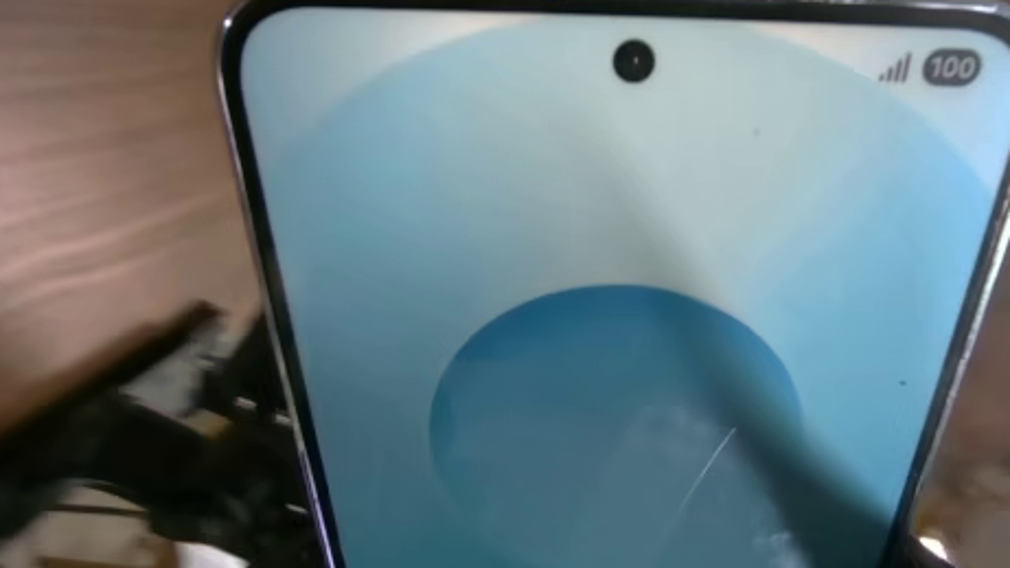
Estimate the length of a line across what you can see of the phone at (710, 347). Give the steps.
True span ≈ 6.9 cm
Edge pixels: (274, 337), (964, 353)
Span in the image = √((964 - 274)² + (353 - 337)²) = 690 px
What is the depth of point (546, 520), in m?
0.08
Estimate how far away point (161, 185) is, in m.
0.48
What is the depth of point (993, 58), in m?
0.06
